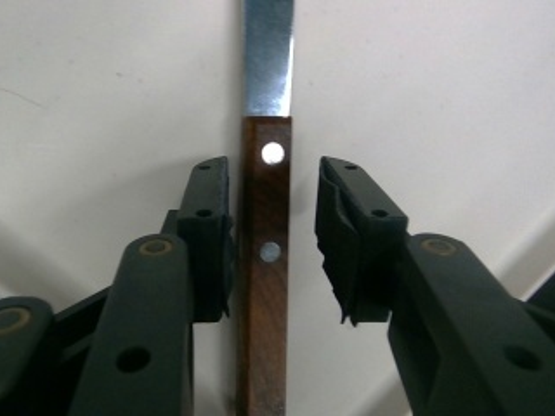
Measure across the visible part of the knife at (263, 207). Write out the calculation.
Real size ≈ 1.2 cm
Edges: (240, 207), (289, 208)
Apparent size = √((289 − 240)² + (208 − 207)²) = 49 px
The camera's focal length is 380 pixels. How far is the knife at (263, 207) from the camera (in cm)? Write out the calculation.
Depth = focal length × real size / apparent size = 380 × 1.2 / 49 = 9.3 cm
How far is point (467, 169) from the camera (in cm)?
13.4
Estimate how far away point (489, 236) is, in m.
0.146
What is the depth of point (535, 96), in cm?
13.6
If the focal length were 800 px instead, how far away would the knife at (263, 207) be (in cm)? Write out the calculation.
Depth = focal length × real size / apparent size = 800 × 1.2 / 49 = 19.6 cm
